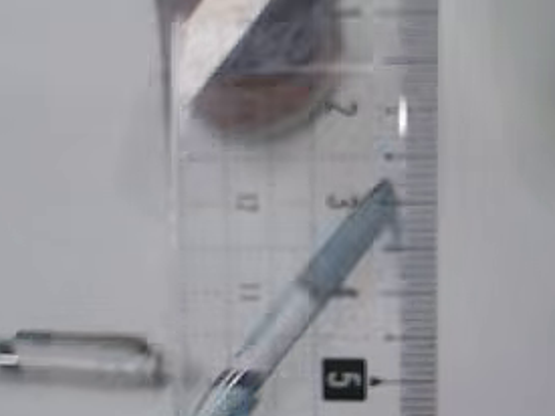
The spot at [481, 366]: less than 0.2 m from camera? no
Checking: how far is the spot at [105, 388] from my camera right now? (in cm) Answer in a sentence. The range from the camera to the spot at [105, 388] is 32.7 cm.
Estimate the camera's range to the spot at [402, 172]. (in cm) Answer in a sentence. From where the picture was taken, the spot at [402, 172] is about 11.4 cm away.
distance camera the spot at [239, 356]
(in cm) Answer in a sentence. In this image, the depth of the spot at [239, 356] is roughly 11.6 cm.
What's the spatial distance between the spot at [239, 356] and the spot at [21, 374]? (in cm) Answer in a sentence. The Euclidean distance from the spot at [239, 356] to the spot at [21, 374] measures 23.2 cm.
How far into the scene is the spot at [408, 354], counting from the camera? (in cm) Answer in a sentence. In this image, the depth of the spot at [408, 354] is roughly 11.3 cm.
